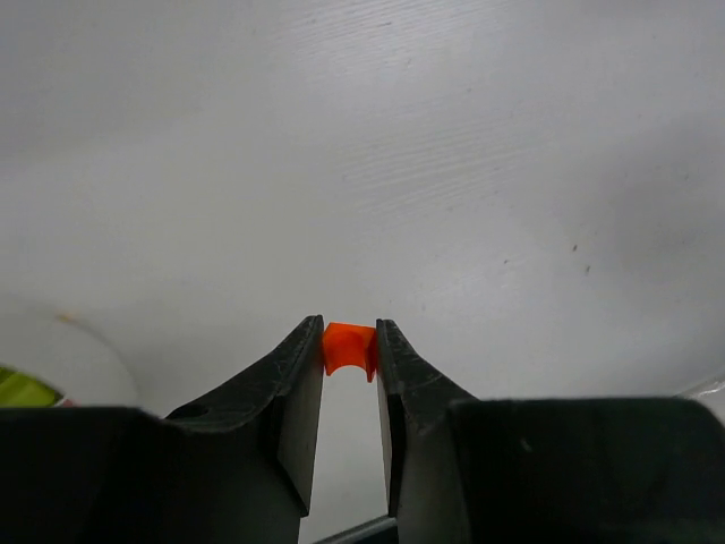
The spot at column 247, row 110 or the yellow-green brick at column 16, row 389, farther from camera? The spot at column 247, row 110
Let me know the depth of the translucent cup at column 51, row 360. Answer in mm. About 259 millimeters
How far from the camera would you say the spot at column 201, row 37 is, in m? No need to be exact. About 0.30 meters
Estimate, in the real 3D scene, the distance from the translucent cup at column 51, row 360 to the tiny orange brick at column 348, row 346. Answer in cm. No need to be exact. About 22 centimeters
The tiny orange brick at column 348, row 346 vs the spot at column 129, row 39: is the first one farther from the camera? No
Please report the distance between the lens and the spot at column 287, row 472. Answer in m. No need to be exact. About 0.09 meters
